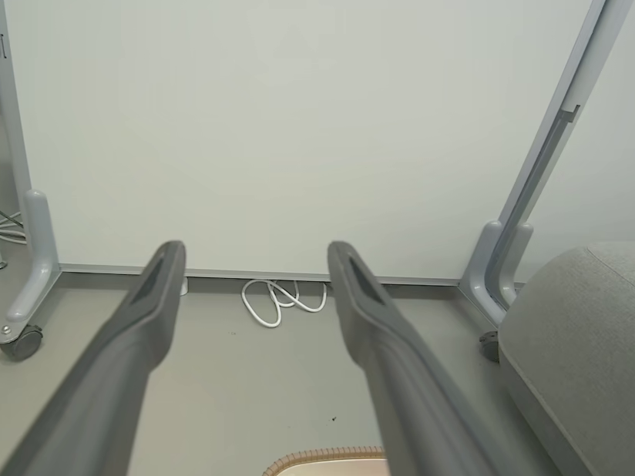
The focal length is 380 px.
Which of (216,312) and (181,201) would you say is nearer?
(181,201)

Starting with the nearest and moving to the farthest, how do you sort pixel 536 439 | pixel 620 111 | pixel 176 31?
pixel 176 31
pixel 536 439
pixel 620 111

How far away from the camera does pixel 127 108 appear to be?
0.59 m

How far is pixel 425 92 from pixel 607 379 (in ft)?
1.65

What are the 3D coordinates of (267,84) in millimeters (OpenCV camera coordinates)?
(-85, -261, 623)

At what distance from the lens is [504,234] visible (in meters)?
0.91

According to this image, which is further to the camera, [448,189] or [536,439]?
[448,189]

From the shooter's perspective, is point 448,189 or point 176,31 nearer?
point 176,31

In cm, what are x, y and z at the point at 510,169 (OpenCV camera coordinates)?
(39.0, -14.1, 81.4)

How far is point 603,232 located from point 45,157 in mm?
1212

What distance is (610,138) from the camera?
815mm

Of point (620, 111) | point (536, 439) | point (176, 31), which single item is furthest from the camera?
point (620, 111)

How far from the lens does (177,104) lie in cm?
60.9

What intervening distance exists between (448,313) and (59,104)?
92.5 centimetres

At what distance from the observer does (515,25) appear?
0.66 metres

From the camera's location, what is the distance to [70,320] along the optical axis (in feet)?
2.28

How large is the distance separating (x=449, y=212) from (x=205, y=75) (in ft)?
1.86

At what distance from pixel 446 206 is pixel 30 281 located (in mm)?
847

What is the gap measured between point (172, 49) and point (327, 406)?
64.7cm

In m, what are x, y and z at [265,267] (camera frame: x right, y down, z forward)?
(-0.115, 0.064, 0.823)

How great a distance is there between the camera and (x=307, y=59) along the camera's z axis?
2.027 ft

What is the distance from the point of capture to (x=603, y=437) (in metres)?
0.51

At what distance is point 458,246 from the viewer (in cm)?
89.6
